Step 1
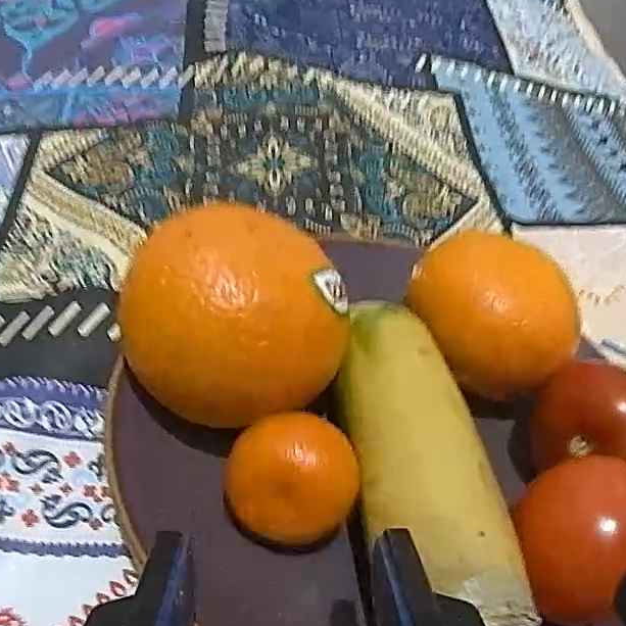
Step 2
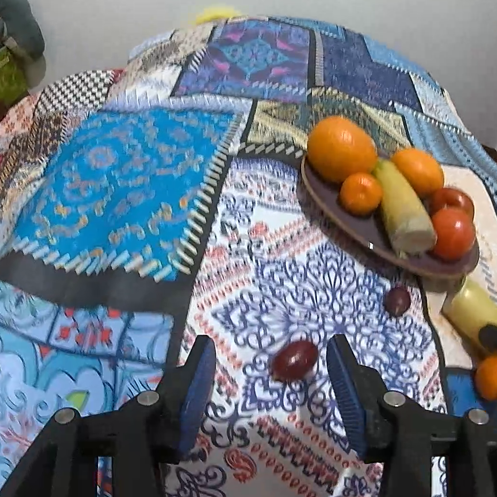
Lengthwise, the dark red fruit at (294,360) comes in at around 2.9 centimetres.
